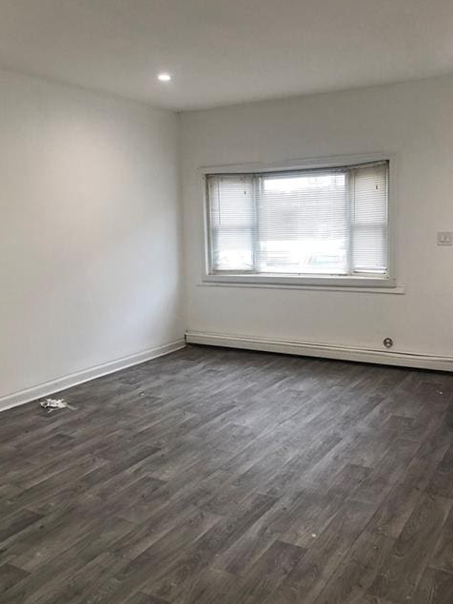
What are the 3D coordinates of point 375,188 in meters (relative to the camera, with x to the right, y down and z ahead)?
(1.39, -1.06, 5.14)

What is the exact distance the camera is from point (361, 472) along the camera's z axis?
10.0ft

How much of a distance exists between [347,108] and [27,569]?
14.7 feet

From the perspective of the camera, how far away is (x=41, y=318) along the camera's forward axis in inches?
180

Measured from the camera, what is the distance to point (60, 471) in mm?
3175

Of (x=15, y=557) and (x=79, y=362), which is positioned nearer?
(x=15, y=557)

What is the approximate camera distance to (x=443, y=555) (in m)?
2.29

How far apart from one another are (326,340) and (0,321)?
301 cm

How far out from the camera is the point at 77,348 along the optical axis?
4.93 m

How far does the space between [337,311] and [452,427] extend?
77.1 inches

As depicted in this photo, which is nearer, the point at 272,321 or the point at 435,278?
the point at 435,278

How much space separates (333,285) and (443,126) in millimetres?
1721

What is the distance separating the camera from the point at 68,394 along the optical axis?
4.63 metres

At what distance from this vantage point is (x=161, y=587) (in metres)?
2.14

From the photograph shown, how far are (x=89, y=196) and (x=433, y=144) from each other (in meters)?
3.05

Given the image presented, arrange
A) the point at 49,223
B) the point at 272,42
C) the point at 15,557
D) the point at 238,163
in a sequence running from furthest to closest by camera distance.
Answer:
the point at 238,163, the point at 49,223, the point at 272,42, the point at 15,557

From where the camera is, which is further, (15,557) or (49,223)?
(49,223)

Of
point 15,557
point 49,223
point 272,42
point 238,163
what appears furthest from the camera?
point 238,163

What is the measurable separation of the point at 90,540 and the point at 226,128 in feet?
14.6

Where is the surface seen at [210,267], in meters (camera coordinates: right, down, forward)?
(-0.17, -0.39, 6.20)

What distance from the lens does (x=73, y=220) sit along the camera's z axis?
4.80 metres

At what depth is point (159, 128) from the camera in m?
5.75

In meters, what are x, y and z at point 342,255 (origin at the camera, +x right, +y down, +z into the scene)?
(1.14, -0.46, 5.44)
